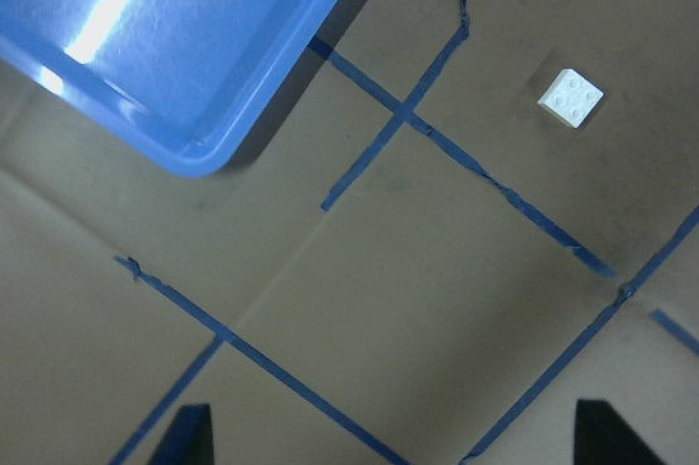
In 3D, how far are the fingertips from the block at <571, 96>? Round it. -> 35 centimeters
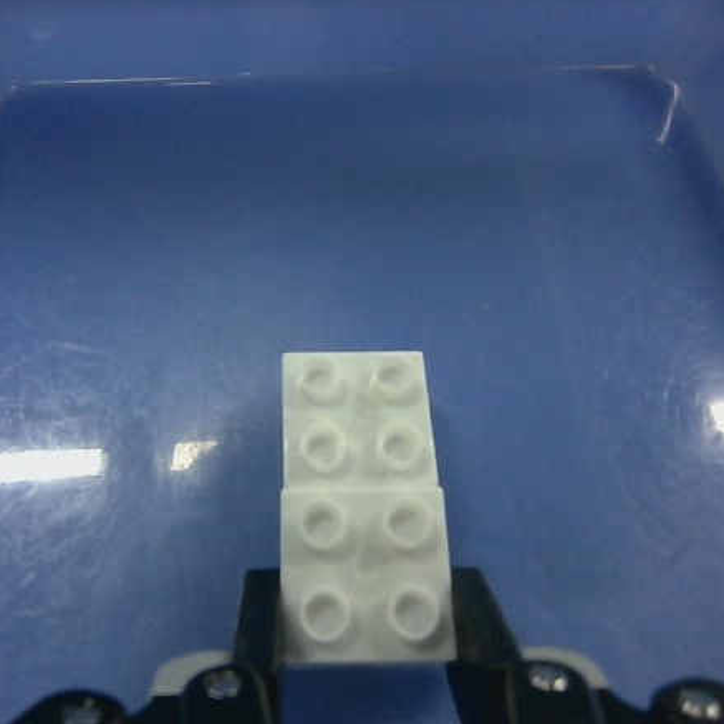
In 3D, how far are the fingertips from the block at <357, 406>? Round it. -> 4 centimeters
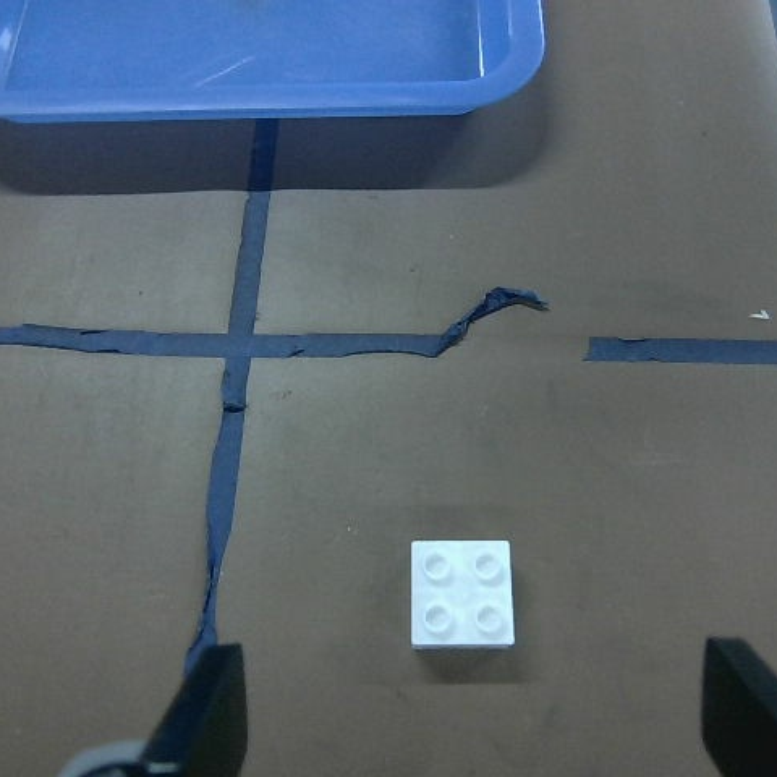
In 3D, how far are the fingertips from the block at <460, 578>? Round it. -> 8 centimeters
